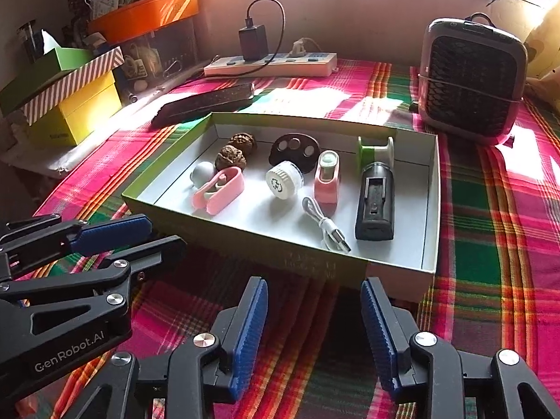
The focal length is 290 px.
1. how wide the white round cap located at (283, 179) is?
Close to 29 millimeters.
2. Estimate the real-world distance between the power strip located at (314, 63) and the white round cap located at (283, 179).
The distance is about 312 millimeters.
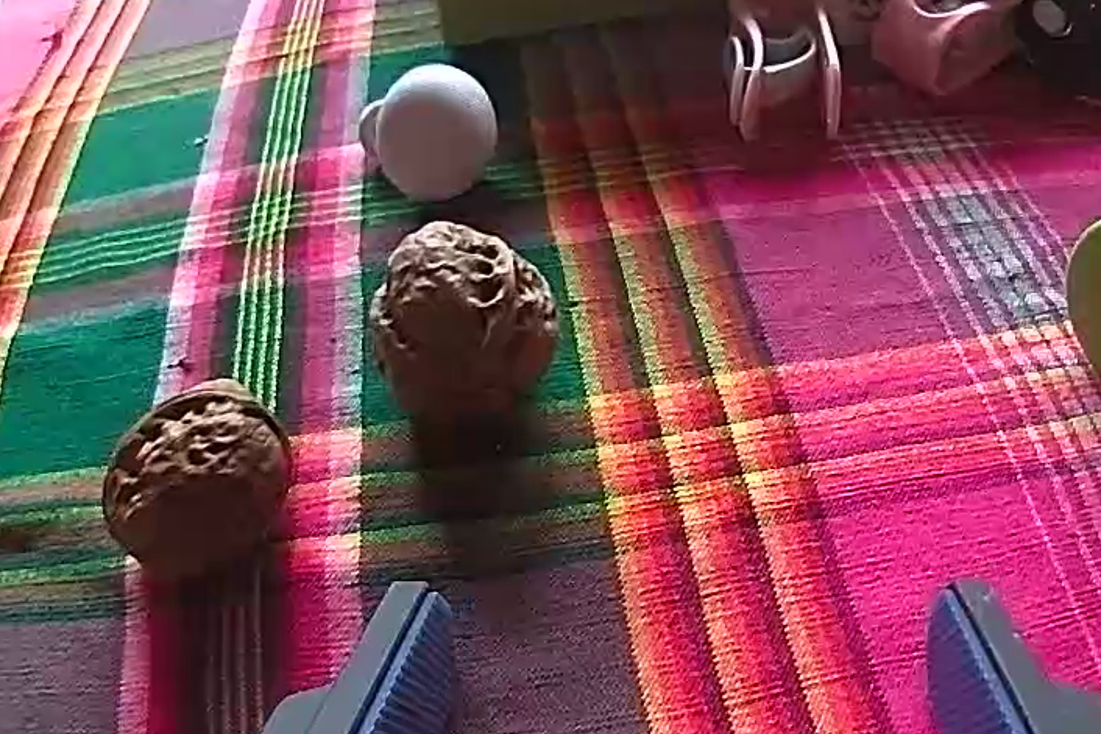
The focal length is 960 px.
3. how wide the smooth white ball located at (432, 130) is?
Close to 25 millimeters.
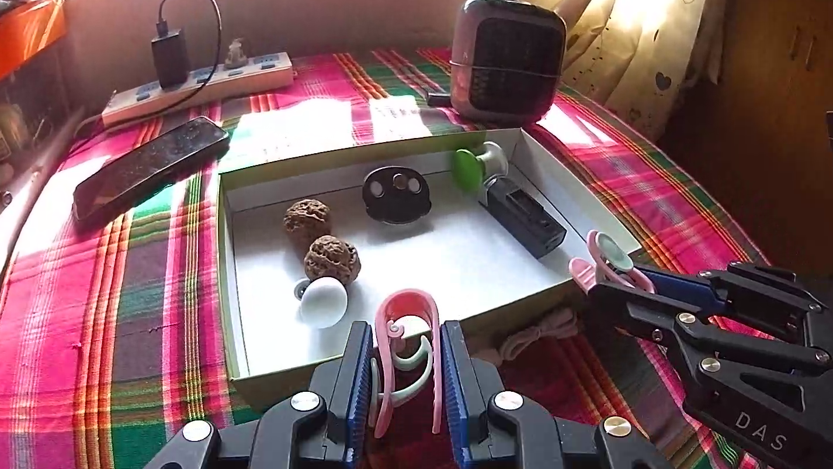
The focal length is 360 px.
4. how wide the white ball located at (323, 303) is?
Close to 23 millimeters.
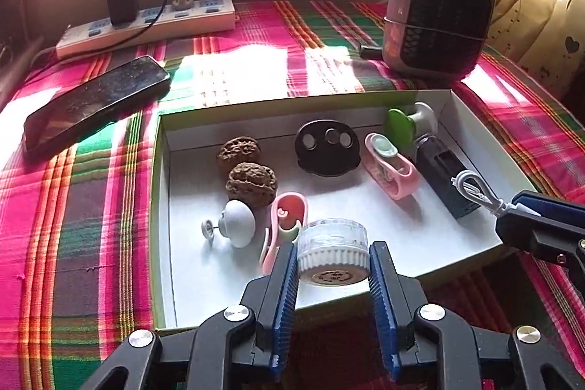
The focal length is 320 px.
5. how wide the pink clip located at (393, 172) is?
Close to 26 millimeters.
